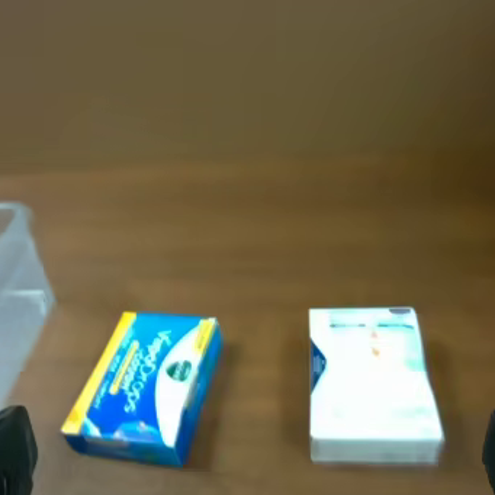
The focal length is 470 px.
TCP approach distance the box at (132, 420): 0.168 meters
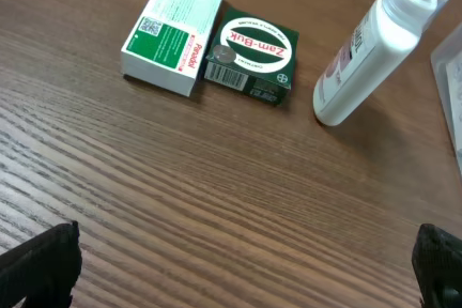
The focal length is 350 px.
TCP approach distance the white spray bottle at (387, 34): 0.130 meters
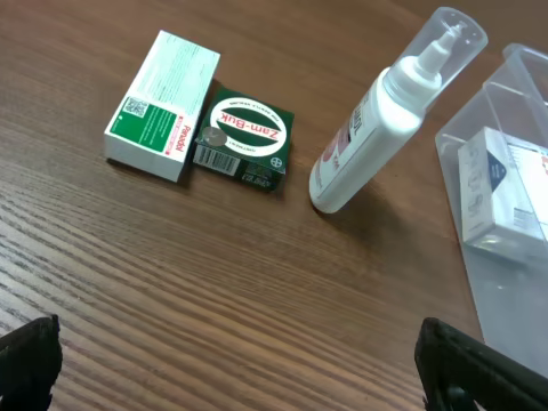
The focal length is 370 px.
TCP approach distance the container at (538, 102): 0.192 meters
